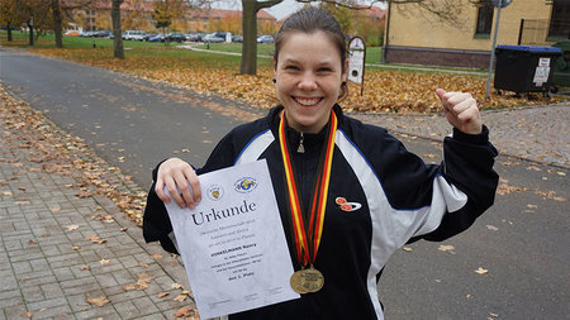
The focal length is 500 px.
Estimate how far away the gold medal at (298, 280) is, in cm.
168.2
